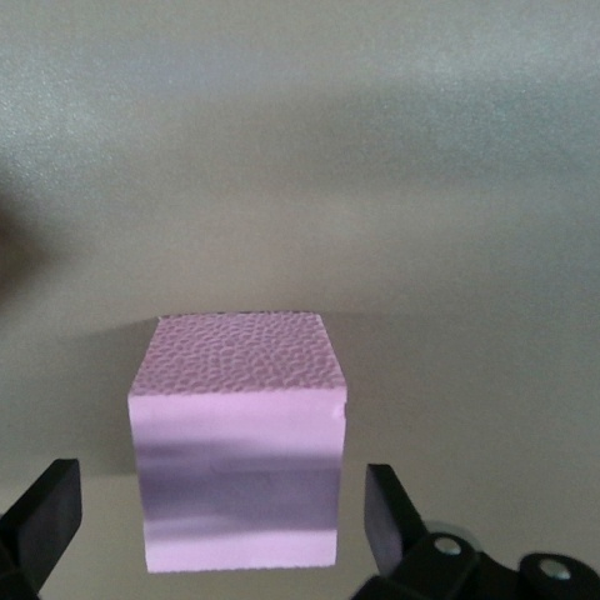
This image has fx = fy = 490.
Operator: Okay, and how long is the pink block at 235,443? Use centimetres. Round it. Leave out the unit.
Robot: 8
